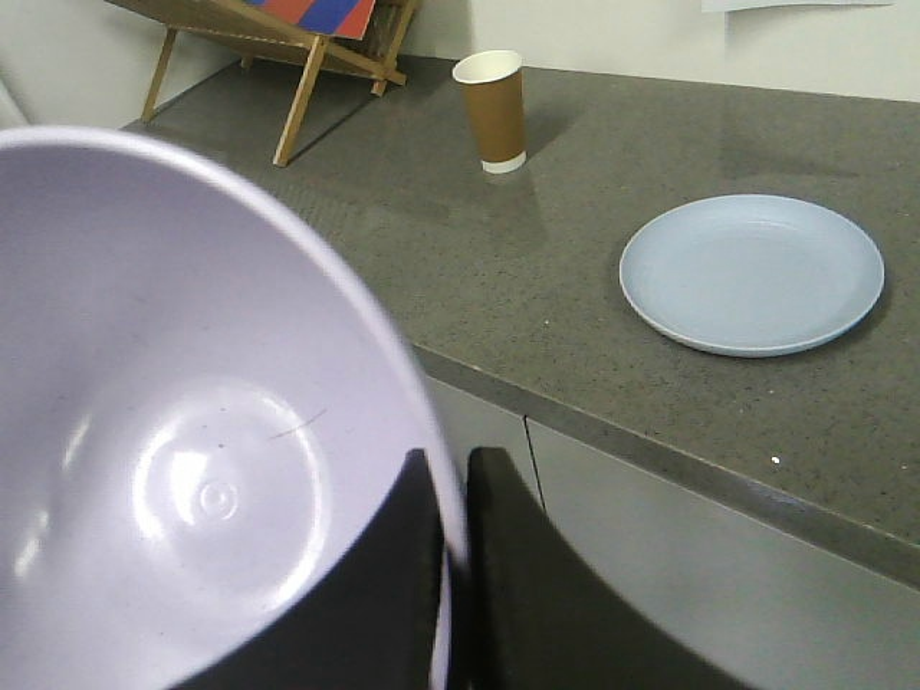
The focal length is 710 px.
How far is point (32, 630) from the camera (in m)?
0.153
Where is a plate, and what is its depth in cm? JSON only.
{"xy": [739, 273], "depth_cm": 68.5}
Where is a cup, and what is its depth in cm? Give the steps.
Pixel: (490, 75)
Opposite edges: (487, 52), (491, 173)
Span in the image = √((491 - 487)² + (173 - 52)²) = 121 px
Physical span ≈ 14.9 cm
Depth = focal length · physical span / span in the image = 710 · 14.9 / 121 = 87.4 cm
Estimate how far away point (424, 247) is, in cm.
84.3
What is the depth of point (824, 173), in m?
0.789
